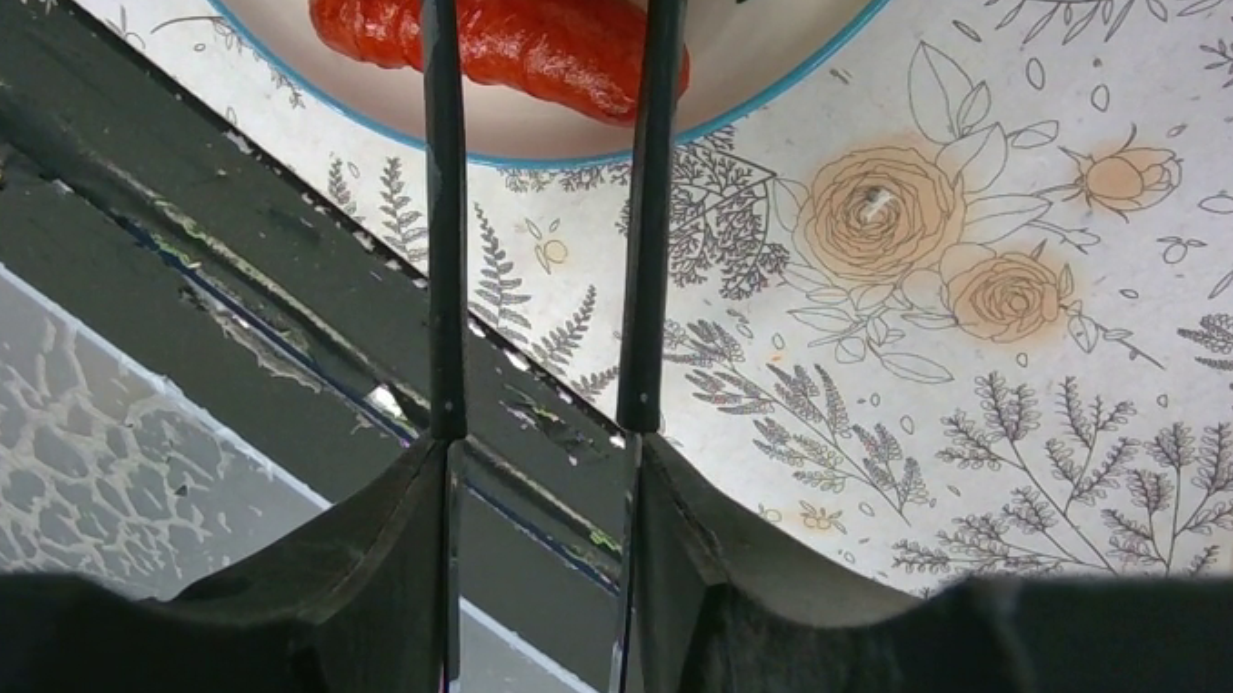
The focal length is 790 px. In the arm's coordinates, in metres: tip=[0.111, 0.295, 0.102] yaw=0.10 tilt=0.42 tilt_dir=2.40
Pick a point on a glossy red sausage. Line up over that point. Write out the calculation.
Glossy red sausage: pixel (553, 28)
Going straight down, the gripper lands at: (643, 232)
Offset right in the picture ≈ -0.016 m
Offset up in the picture ≈ 0.063 m
Picture right, in the arm's axes = (cos(yaw), sin(yaw)) = (cos(0.10), sin(0.10)) = (0.995, 0.100)
Picture up, in the arm's axes = (-sin(yaw), cos(yaw)) = (-0.100, 0.995)
Move = offset right × picture right + offset up × picture up = -0.016 × (0.995, 0.100) + 0.063 × (-0.100, 0.995) = (-0.022, 0.061) m
Target = tip + move = (0.111, 0.295) + (-0.022, 0.061) = (0.089, 0.356) m
Length of the move = √((-0.022)² + 0.061²) = 0.065 m
Already lined up (within 0.02 m)? 0.065 ≥ 0.02, so no
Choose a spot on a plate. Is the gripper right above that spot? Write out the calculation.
Plate: pixel (762, 40)
Going straight down, the gripper lands at: (643, 232)
Offset right in the picture ≈ 0.028 m
Offset up in the picture ≈ 0.058 m
Picture right, in the arm's axes = (cos(yaw), sin(yaw)) = (cos(0.10), sin(0.10)) = (0.995, 0.100)
Picture up, in the arm's axes = (-sin(yaw), cos(yaw)) = (-0.100, 0.995)
Move = offset right × picture right + offset up × picture up = 0.028 × (0.995, 0.100) + 0.058 × (-0.100, 0.995) = (0.022, 0.061) m
Target = tip + move = (0.111, 0.295) + (0.022, 0.061) = (0.133, 0.356) m
Length of the move = √(0.022² + 0.061²) = 0.065 m
Lined up (within 0.02 m)? 0.065 ≥ 0.02, so no
